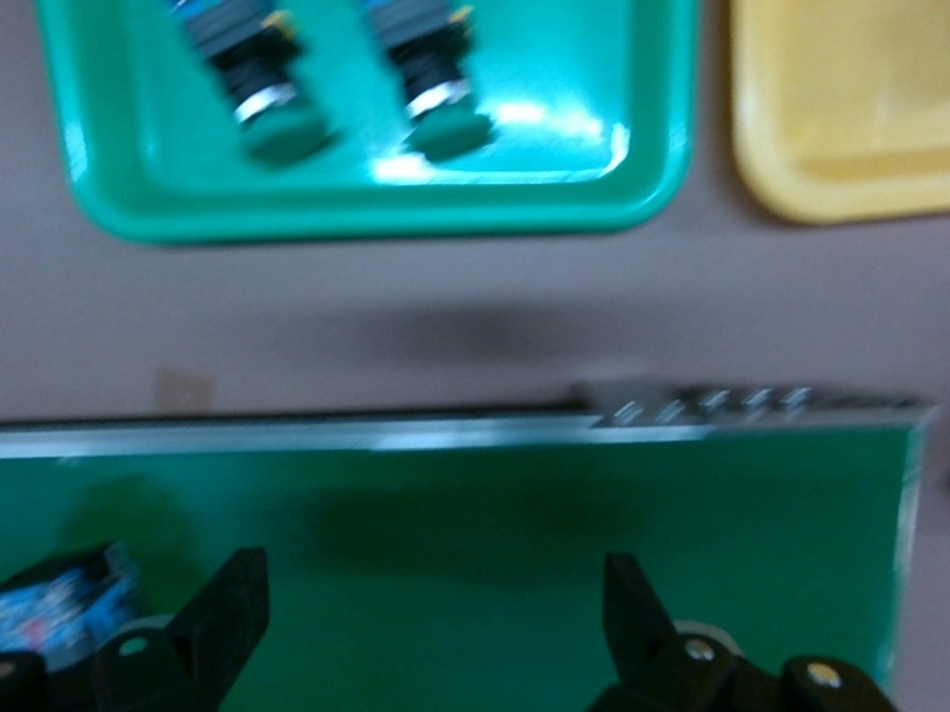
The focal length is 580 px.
Is the gripper more to the left than the green tray at pixel (582, 82) is?
[a] Yes [b] No
Answer: a
Straight-line distance, gripper fingertips to the yellow tray at pixel (839, 80)?
[a] 517 millimetres [b] 246 millimetres
Answer: b
How far does the hand need to go straight ahead to be even with the green tray at pixel (582, 82)?
[a] 94 millimetres [b] 159 millimetres [c] 55 millimetres
Answer: a
Going by the picture from the wrist, should the gripper shift up or shift down to point at the green tray at pixel (582, 82)?
[a] down [b] up
Answer: b
